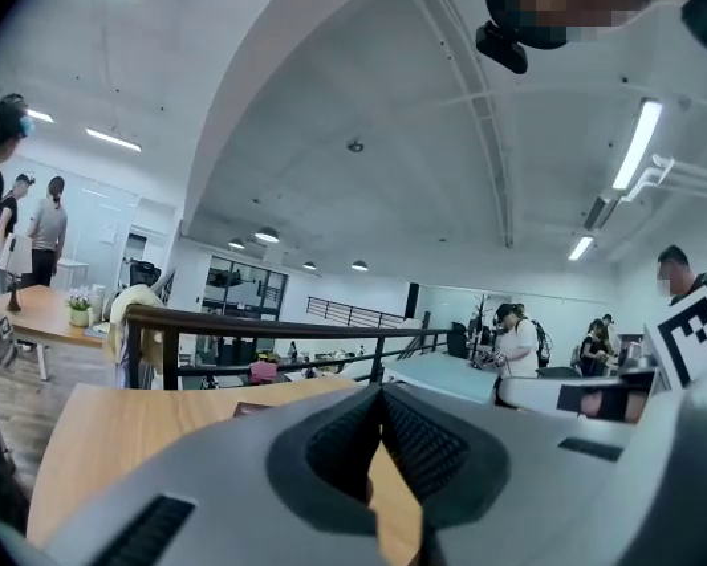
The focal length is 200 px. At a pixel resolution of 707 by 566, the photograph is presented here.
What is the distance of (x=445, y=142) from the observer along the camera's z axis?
235.8 cm

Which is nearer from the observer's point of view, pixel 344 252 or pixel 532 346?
pixel 532 346

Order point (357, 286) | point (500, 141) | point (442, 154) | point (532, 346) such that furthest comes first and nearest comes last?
1. point (357, 286)
2. point (442, 154)
3. point (500, 141)
4. point (532, 346)

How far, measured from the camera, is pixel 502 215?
3286 millimetres

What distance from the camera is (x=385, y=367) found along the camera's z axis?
4.876 feet

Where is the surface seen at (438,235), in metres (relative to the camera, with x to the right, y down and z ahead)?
(2.383, -1.369, 5.244)

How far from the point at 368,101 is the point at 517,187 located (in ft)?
8.635

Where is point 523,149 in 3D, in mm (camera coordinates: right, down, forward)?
(2239, -1847, 1832)

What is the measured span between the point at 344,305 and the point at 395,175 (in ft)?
16.746

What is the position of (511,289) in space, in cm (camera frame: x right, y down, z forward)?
(403.0, 16.7, 421.1)

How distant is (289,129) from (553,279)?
649.8cm

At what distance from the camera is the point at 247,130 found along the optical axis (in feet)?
9.159

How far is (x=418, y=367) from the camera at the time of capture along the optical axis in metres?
1.564

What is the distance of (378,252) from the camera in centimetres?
656.6

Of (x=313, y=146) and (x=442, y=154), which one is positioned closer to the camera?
(x=442, y=154)

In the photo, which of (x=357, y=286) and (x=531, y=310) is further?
(x=357, y=286)

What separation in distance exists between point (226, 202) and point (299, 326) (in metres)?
6.133

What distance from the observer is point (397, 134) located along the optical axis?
246.9 centimetres

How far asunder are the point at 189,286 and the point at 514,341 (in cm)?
817.1

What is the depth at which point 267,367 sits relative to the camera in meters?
0.925

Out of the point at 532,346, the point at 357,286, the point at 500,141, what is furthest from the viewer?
the point at 357,286

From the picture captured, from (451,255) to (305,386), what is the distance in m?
5.462

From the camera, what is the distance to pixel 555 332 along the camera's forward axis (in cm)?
341.2
